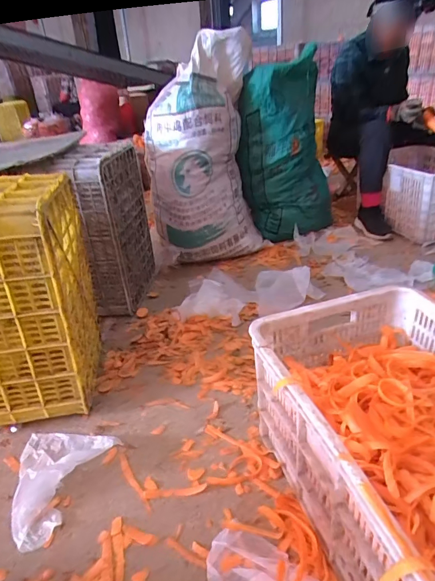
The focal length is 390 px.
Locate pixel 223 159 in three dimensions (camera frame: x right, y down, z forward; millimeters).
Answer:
(23, -500, 1479)

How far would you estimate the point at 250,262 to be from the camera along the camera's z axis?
1.566 meters

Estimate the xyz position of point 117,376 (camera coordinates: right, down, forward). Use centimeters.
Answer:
(-26.6, 22.8, 103.4)

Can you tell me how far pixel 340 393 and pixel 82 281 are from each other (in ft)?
2.117

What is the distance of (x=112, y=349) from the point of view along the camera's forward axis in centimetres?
114.6

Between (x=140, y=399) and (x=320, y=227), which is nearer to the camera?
(x=140, y=399)

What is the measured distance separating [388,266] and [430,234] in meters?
0.200

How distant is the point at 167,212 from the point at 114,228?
13.94 inches

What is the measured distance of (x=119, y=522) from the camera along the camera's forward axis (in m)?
0.694

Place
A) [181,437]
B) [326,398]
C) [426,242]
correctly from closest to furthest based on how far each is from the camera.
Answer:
[326,398]
[181,437]
[426,242]

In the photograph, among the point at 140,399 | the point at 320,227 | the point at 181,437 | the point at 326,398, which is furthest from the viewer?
the point at 320,227

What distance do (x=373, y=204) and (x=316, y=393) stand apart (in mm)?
1332

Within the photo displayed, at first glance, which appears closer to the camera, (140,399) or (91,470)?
(91,470)

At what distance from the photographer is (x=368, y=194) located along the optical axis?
167.8cm

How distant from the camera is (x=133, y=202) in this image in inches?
51.25

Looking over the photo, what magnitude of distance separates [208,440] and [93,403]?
1.036ft

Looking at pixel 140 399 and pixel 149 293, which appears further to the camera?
pixel 149 293

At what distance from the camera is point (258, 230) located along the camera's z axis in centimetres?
170.4

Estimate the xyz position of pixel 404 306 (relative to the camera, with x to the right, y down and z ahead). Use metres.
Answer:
(0.384, 0.033, 0.797)

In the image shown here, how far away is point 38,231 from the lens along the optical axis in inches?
27.96

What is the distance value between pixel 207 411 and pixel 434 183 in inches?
46.16

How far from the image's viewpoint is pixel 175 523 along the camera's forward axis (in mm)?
692

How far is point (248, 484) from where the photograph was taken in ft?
2.430
